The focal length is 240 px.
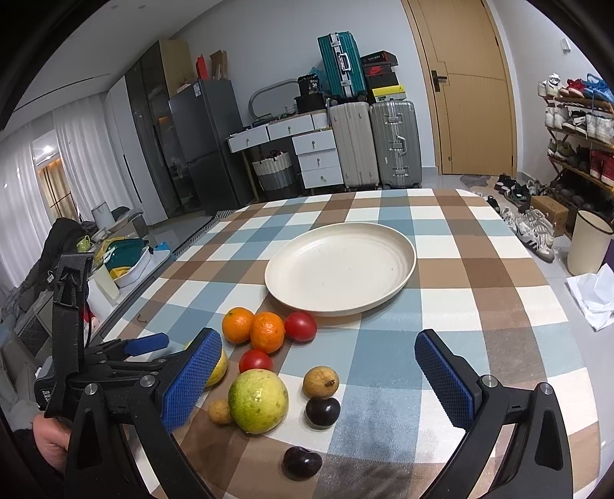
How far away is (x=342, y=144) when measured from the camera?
6.193 feet

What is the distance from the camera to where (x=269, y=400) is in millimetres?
156

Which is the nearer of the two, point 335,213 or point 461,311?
point 461,311

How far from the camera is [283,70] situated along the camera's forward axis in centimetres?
186.7

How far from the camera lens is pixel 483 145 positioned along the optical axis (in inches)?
74.36

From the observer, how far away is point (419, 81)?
65.92 inches

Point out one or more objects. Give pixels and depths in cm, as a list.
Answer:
- checked tablecloth (479, 307): 22.7 cm
- cream plate (403, 245): 32.7 cm

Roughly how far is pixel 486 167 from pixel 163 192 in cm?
421.4

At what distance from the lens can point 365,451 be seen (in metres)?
0.14

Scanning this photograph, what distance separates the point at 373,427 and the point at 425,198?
50.8 cm

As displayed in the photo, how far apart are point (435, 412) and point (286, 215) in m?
0.54

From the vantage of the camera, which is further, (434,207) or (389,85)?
(389,85)

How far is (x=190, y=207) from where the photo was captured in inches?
111.00

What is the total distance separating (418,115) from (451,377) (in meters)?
2.60

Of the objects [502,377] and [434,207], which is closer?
[502,377]

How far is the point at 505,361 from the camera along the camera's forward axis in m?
0.16

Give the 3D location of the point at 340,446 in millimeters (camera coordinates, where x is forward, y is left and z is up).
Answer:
(147, -18, -145)

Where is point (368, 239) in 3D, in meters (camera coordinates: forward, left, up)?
(0.384, -0.084, 0.043)
